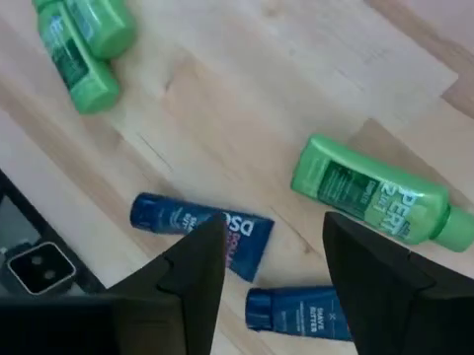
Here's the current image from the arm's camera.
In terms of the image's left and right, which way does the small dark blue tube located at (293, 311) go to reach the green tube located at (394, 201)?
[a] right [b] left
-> [a]
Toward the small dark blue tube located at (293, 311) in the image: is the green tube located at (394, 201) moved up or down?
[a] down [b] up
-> [a]
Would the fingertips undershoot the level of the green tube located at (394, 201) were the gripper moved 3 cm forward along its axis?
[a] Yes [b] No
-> [a]
